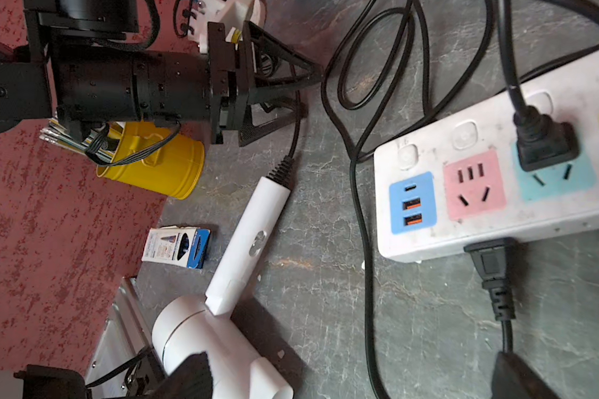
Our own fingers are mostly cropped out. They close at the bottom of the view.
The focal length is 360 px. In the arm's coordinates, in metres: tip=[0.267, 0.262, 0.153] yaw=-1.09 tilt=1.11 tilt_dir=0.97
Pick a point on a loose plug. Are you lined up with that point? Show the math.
Loose plug: at (491, 261)
Going straight down, the gripper lands at: (537, 371)
Offset right in the picture: about -0.005 m
Offset up in the picture: about 0.050 m
Picture right, in the arm's axes = (cos(yaw), sin(yaw)) = (cos(-1.09), sin(-1.09)) = (0.462, -0.887)
Picture up, in the arm's axes = (-sin(yaw), cos(yaw)) = (0.887, 0.462)
Move = offset right * picture right + offset up * picture up = -0.005 * (0.462, -0.887) + 0.050 * (0.887, 0.462) = (0.042, 0.028) m
Goal = tip + move = (0.267, 0.262) + (0.042, 0.028) = (0.309, 0.290) m
Length of the move = sqrt(0.042^2 + 0.028^2) = 0.050 m
Lined up (within 0.02 m)? 0.050 >= 0.02, so no
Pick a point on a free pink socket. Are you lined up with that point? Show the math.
Free pink socket: at (474, 186)
Going straight down, the gripper lands at: (537, 371)
Offset right in the picture: about -0.006 m
Offset up in the picture: about 0.089 m
Picture right, in the arm's axes = (cos(yaw), sin(yaw)) = (cos(-1.09), sin(-1.09)) = (0.462, -0.887)
Picture up, in the arm's axes = (-sin(yaw), cos(yaw)) = (0.887, 0.462)
Move = offset right * picture right + offset up * picture up = -0.006 * (0.462, -0.887) + 0.089 * (0.887, 0.462) = (0.076, 0.046) m
Goal = tip + move = (0.267, 0.262) + (0.076, 0.046) = (0.343, 0.308) m
Length of the move = sqrt(0.076^2 + 0.046^2) = 0.089 m
Lined up (within 0.02 m)? 0.089 >= 0.02, so no
